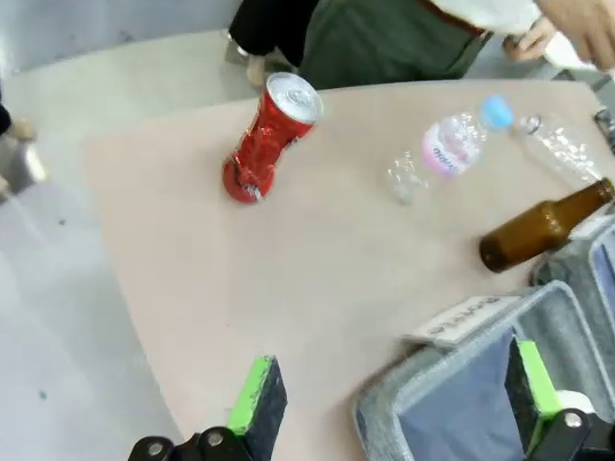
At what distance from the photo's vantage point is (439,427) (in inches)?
14.62

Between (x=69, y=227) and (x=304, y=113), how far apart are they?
1.101m

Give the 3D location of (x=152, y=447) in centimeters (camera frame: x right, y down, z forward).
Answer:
(-4.1, 5.6, 9.3)

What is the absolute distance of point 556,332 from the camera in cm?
42.3

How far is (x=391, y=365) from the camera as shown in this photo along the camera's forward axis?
0.393 metres

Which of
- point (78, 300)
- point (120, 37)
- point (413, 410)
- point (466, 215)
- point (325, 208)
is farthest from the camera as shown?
point (120, 37)

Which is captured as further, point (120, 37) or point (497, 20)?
point (120, 37)

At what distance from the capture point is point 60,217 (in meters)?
1.138

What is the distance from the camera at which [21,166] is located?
1.146m

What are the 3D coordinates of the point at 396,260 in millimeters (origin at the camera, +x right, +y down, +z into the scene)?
(97, 32, 445)

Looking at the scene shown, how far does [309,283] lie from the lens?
1.308 feet

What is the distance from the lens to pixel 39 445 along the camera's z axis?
85.9 centimetres

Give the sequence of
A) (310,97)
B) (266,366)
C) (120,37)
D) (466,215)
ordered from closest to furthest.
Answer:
(266,366) < (310,97) < (466,215) < (120,37)

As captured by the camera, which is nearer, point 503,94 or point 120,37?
point 503,94

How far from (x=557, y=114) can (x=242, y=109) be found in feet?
2.200

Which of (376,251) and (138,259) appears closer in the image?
(138,259)

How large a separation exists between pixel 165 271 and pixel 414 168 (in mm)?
325

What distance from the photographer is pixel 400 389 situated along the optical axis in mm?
305

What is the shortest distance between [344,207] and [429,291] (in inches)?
5.21

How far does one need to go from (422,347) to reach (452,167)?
18.8cm

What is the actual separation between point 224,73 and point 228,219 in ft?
4.533

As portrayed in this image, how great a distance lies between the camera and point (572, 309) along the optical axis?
0.408 m

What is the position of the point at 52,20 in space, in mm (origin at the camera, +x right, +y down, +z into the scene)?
(-1032, -855, 1295)
